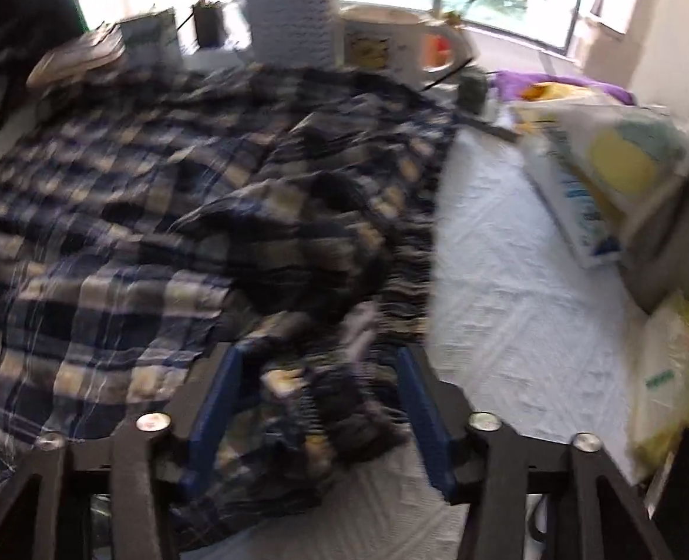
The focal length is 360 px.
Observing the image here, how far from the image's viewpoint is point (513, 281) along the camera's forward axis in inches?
7.77

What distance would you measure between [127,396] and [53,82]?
44.1cm

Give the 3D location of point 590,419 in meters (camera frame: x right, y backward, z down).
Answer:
(0.130, -0.146, 0.075)

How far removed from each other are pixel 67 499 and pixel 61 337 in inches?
4.11

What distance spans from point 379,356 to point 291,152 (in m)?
0.132

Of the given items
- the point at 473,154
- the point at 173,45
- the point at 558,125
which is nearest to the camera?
the point at 558,125

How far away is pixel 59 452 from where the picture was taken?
55mm

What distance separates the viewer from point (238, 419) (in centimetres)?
10.8

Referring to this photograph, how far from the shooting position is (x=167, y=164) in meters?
0.223

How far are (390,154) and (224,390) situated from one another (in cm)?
17.6

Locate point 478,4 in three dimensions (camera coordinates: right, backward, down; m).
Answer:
(0.728, -1.367, -1.410)

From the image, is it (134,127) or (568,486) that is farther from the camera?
(134,127)

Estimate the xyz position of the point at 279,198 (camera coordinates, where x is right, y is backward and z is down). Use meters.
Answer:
(-0.032, -0.170, -0.040)

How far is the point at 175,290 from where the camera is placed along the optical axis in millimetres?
142

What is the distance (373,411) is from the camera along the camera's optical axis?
0.130 metres

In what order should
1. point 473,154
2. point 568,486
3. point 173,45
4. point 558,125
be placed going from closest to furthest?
1. point 568,486
2. point 558,125
3. point 473,154
4. point 173,45

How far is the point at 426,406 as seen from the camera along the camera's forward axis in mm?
85

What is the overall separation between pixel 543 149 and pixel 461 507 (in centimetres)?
24.6

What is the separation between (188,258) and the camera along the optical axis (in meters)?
0.154

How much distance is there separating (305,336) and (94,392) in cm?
9.2

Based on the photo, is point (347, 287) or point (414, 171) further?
point (414, 171)

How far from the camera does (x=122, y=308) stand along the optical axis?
0.450ft

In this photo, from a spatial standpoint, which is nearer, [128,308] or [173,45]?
[128,308]
